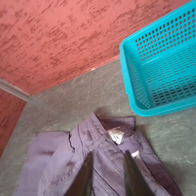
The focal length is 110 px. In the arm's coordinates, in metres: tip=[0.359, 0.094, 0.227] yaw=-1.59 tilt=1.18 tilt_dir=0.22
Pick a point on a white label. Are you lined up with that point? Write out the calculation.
White label: at (116, 135)
Spot straight below the gripper: (154, 175)
Gap right in the picture: about -0.064 m
Gap up in the picture: about 0.075 m
Picture right, in the arm's axes = (cos(yaw), sin(yaw)) = (cos(-1.59), sin(-1.59)) = (-0.019, -1.000)
Picture up, in the arm's axes = (-sin(yaw), cos(yaw)) = (1.000, -0.019)
Move = gap right * picture right + gap up * picture up = -0.064 * (-0.019, -1.000) + 0.075 * (1.000, -0.019) = (0.076, 0.063) m
New position = tip + move = (0.359, 0.094) + (0.076, 0.063) = (0.435, 0.157) m
Distance to move = sqrt(0.076^2 + 0.063^2) = 0.099 m
Lined up (within 0.02 m)? 0.099 >= 0.02, so no
